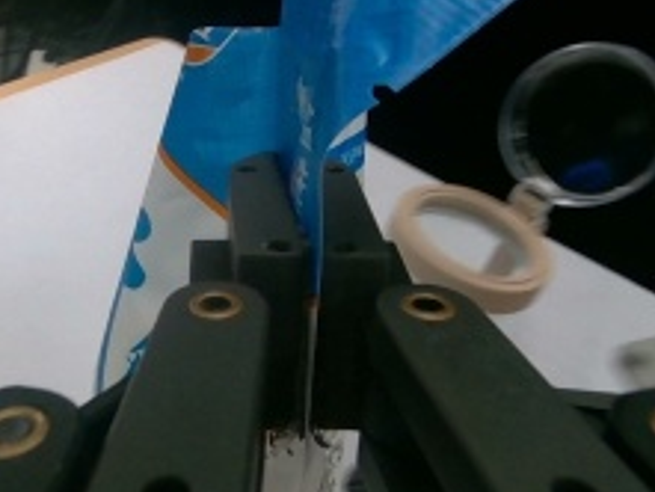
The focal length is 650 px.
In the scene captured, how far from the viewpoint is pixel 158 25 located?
5.287ft

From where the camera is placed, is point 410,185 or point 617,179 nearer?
point 617,179

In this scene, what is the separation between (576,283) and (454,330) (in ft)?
1.486

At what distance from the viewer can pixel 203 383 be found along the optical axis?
63 millimetres

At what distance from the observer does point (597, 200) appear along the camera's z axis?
13.33 inches

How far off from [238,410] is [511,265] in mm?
300

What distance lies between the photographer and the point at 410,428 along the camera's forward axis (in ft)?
0.226

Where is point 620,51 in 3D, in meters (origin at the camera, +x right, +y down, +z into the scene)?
(0.141, -0.095, 0.328)

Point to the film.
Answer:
[357,45]

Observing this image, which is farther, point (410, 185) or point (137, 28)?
point (137, 28)

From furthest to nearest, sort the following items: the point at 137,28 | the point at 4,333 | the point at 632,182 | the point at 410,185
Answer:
1. the point at 137,28
2. the point at 410,185
3. the point at 632,182
4. the point at 4,333

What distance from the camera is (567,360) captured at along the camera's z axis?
1.401 feet

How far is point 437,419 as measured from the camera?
0.206 feet

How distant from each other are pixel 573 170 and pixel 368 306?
0.291 meters

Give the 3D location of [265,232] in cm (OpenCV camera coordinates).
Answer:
(-0.9, -0.2, 9.0)

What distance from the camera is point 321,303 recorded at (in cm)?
8.7

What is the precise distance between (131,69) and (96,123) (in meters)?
0.096

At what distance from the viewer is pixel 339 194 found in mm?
103
